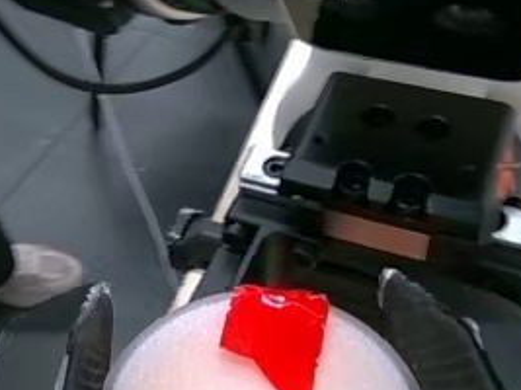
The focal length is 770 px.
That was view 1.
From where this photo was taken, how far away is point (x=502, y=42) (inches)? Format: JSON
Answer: {"value_in": 4.6}
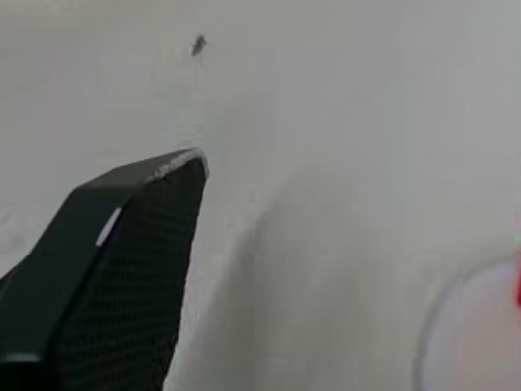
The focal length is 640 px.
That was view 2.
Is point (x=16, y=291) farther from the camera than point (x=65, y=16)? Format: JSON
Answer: {"value": false}
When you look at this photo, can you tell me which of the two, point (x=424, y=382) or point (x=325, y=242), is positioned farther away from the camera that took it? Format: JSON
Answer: {"value": "point (x=325, y=242)"}
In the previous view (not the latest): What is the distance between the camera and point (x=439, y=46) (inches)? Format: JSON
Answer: {"value_in": 4.9}
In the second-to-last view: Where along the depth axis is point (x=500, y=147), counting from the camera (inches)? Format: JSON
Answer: {"value_in": 5.3}
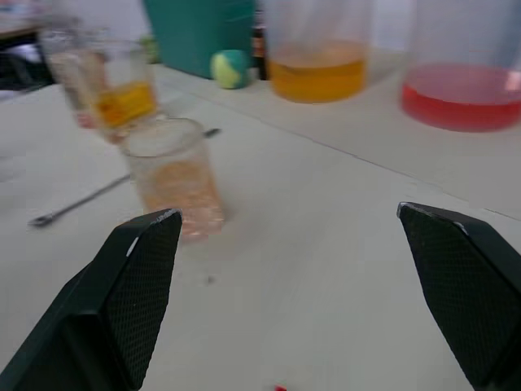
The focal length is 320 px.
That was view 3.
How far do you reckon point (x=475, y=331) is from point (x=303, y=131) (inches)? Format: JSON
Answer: {"value_in": 15.3}
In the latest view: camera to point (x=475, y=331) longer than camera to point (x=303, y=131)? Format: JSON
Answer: {"value": false}
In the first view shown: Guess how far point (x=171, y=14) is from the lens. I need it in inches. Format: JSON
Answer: {"value_in": 12.5}
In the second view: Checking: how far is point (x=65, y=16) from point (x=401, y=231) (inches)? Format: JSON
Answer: {"value_in": 5.1}
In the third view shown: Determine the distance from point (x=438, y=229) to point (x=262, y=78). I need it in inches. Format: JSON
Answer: {"value_in": 22.6}
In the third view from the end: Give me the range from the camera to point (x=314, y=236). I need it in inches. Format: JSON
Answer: {"value_in": 5.5}
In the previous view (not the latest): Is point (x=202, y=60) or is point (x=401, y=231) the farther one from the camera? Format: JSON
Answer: {"value": "point (x=202, y=60)"}
